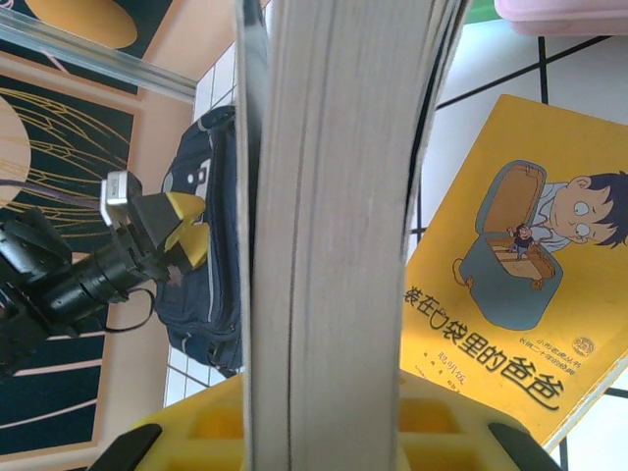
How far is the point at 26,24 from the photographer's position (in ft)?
2.310

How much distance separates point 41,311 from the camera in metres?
0.388

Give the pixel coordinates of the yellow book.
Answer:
[519,294]

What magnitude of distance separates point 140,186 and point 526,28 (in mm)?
416

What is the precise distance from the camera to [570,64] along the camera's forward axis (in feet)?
0.780

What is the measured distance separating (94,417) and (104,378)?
2.83 inches

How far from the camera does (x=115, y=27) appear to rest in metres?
0.721

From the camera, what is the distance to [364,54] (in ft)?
0.151

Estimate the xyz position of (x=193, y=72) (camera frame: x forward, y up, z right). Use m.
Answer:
(0.840, 0.365, -0.261)

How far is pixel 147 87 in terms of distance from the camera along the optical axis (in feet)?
2.776

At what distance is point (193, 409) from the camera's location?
68 mm

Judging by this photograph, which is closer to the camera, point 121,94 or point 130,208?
point 130,208

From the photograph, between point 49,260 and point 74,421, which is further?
point 74,421

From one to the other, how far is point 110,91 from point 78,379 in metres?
0.578

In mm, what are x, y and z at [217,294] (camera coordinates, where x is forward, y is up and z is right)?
(441, -63, -110)

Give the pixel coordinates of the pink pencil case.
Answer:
(564,9)

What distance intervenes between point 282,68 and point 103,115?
2.938ft

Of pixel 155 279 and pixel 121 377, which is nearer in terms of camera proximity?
pixel 155 279

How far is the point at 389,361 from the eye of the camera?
5.0cm
